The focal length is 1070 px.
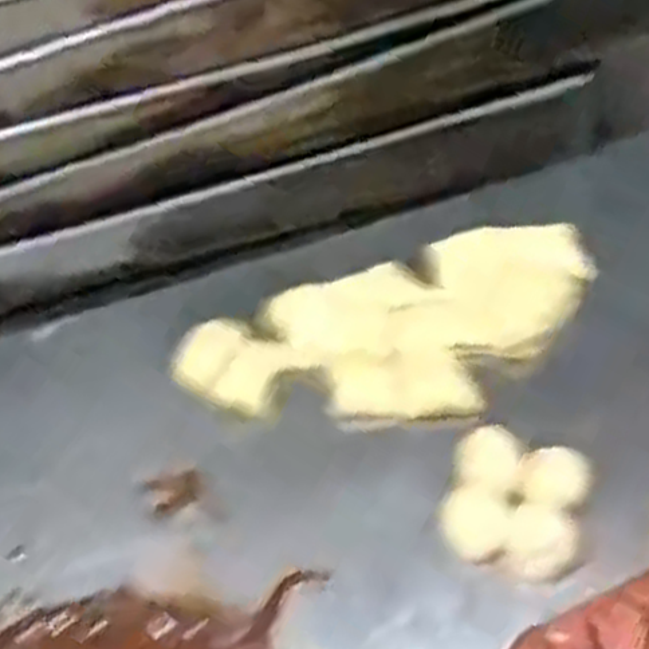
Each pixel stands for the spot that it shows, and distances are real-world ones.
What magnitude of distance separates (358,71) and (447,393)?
0.608ft

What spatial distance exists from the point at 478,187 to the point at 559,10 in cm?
11.9

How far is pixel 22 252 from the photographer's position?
24.55 inches

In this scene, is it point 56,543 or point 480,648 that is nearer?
point 480,648

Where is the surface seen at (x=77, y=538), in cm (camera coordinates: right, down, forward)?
(-12.7, 11.0, 56.8)

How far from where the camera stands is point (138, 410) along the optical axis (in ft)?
1.97

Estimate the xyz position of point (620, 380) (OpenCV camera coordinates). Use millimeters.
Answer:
(160, 30, 572)

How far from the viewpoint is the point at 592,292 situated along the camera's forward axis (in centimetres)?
61.1

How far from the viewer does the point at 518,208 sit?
0.65 metres

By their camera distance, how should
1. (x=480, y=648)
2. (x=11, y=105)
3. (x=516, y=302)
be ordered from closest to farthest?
1. (x=480, y=648)
2. (x=11, y=105)
3. (x=516, y=302)

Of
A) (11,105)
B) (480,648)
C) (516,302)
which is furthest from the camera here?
(516,302)

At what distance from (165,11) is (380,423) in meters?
0.24

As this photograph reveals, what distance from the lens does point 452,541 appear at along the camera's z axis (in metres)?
0.53

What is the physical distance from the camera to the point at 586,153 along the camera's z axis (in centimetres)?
65.0

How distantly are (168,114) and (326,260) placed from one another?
5.88 inches

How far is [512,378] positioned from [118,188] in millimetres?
242

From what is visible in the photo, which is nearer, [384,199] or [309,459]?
[309,459]

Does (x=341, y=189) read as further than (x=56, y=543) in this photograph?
Yes

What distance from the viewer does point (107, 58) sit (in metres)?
0.55

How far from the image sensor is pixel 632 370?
57.5 cm

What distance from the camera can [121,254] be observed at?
0.66 metres

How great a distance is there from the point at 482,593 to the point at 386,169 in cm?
27.0

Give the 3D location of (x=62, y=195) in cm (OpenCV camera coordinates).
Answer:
(-14.3, -7.1, 60.0)
